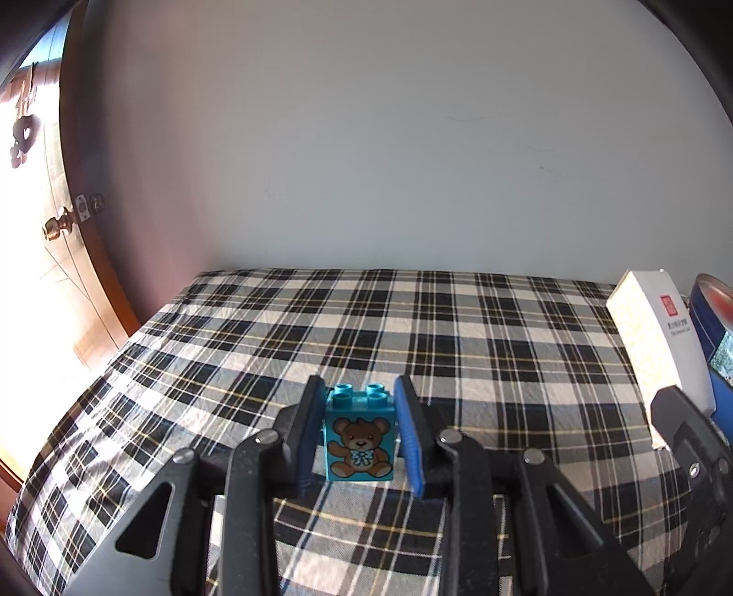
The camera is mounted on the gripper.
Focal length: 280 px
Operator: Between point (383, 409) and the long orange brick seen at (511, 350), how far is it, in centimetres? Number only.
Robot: not found
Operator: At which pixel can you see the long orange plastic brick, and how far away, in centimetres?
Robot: not in view
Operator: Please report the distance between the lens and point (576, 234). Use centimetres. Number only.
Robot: 26.5
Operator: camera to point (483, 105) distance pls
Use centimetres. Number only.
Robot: 22.4
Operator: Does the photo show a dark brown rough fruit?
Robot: no
